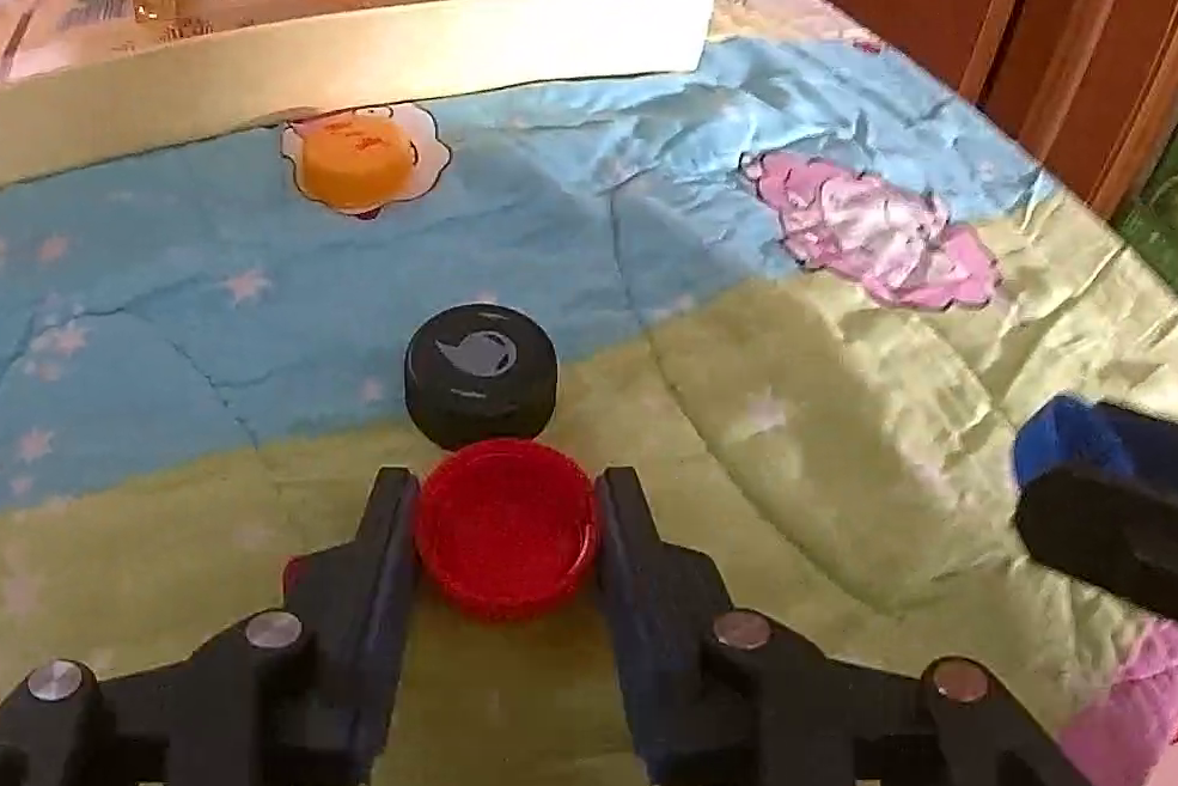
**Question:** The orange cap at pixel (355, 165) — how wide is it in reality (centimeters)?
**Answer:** 3 cm

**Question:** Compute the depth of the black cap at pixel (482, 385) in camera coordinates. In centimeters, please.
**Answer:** 13 cm

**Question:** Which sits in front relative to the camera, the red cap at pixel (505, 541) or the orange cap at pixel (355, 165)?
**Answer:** the red cap

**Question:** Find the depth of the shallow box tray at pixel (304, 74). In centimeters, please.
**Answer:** 21 cm

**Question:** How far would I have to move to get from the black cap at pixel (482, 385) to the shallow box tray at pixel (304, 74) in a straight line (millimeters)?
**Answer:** 124 mm

